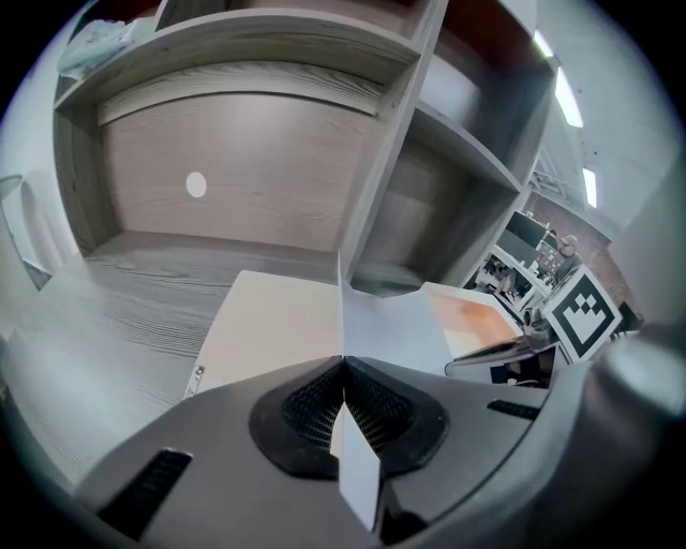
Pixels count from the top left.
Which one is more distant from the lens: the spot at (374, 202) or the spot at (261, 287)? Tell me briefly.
Looks like the spot at (261, 287).

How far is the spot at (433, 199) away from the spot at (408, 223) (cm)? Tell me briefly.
Roughly 7.6 centimetres in a straight line.

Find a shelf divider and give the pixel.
(386, 141)

